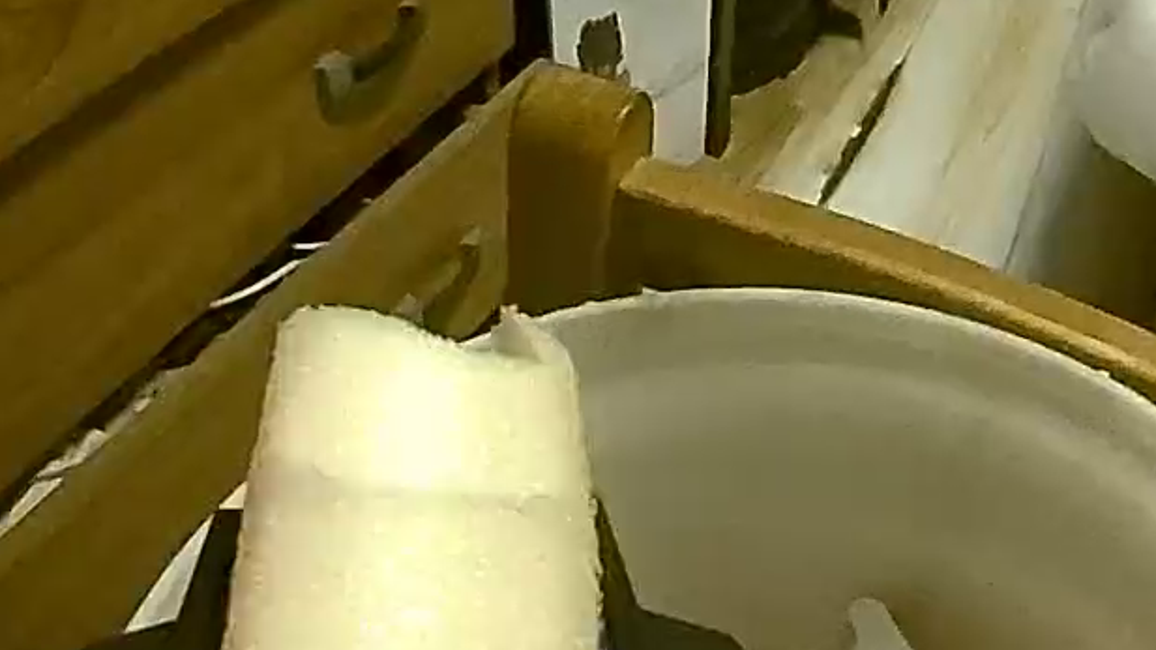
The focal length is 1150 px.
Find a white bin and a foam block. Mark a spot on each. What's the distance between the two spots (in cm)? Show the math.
White bin: pixel (1059, 531), depth ≈ 22.6 cm
Foam block: pixel (413, 596), depth ≈ 9.4 cm
Offset in the image plane ≈ 15.0 cm
Depth offset = 22.6 - 9.4 = 13.2 cm
Total distance = √(offset in the image plane² + depth offset²) = √(15.0² + 13.2²) = 20.0 cm
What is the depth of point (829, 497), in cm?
26.1
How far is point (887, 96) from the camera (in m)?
1.223
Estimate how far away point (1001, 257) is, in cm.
102.4
